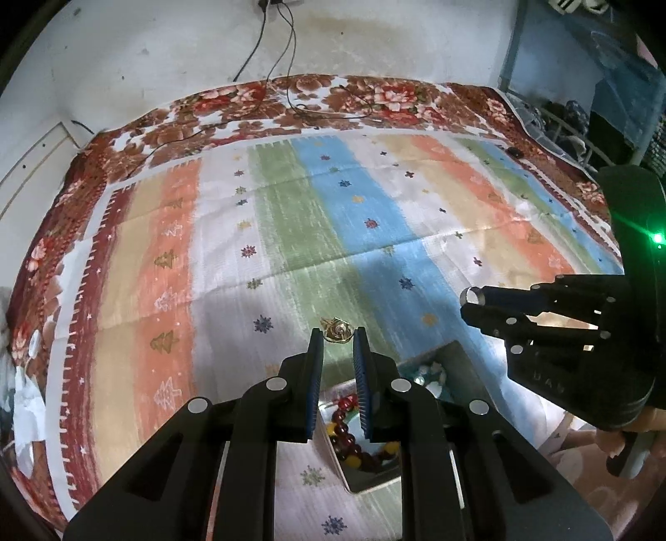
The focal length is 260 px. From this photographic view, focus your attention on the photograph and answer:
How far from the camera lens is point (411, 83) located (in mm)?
790

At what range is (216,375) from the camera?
237mm

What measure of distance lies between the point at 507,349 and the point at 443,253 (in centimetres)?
27.8

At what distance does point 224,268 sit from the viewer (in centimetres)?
32.6

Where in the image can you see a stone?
[338,330]

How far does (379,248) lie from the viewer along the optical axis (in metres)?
0.364

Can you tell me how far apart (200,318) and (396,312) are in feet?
0.790

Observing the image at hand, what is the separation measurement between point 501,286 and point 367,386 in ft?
1.156

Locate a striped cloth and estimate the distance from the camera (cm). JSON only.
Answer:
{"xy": [291, 232], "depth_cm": 37.4}

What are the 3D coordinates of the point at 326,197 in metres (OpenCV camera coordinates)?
(-0.019, -0.132, 0.427)

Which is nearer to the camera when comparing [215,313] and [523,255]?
[215,313]

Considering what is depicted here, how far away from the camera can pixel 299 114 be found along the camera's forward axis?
2.235 feet

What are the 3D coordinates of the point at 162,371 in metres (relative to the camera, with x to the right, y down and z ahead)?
(-0.201, 0.111, 0.229)

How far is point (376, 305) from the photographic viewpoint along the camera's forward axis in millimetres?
310

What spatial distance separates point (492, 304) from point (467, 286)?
177 millimetres

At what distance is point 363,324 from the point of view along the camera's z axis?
0.964 ft

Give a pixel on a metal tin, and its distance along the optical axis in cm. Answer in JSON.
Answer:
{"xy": [453, 354], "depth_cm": 22.0}

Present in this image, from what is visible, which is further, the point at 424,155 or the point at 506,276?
the point at 424,155

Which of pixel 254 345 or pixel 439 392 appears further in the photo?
pixel 254 345

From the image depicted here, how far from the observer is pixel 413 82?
0.804 meters
